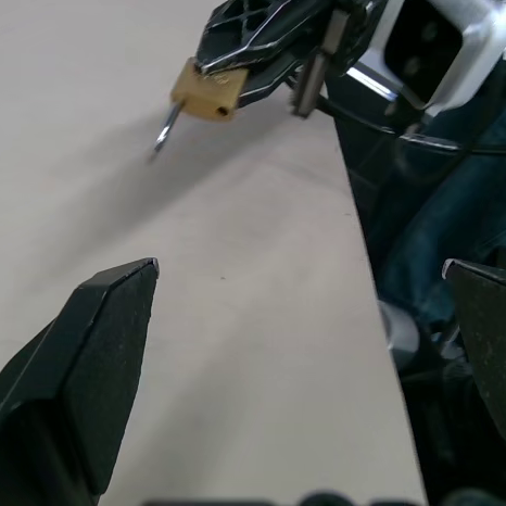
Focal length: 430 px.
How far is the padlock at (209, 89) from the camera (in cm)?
14.6
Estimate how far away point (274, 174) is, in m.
0.304
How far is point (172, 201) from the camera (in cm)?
24.4
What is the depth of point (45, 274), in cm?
18.7
